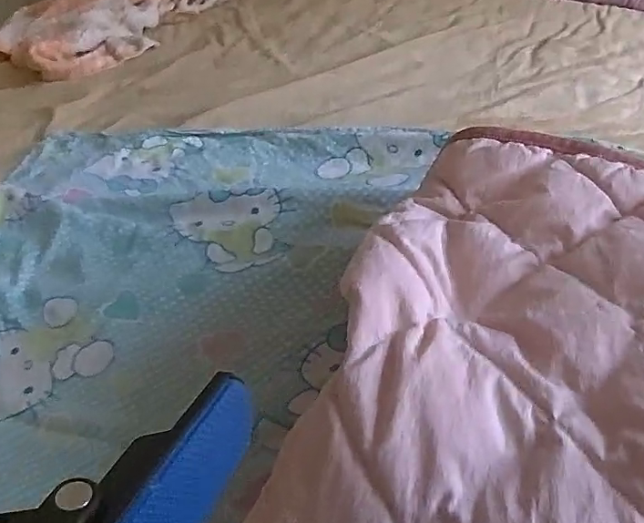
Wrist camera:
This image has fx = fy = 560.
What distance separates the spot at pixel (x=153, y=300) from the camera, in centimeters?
Depth: 38.9 cm.
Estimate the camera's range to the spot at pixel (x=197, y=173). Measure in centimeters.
Looks like 50.2 cm.
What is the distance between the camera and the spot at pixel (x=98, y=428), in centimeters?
The camera is 31.1 cm from the spot at pixel (x=98, y=428).
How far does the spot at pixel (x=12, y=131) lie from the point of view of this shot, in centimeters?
It's roughly 63.8 cm from the lens.
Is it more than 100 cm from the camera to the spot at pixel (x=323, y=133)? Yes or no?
no
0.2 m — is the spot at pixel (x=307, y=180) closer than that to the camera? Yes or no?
no
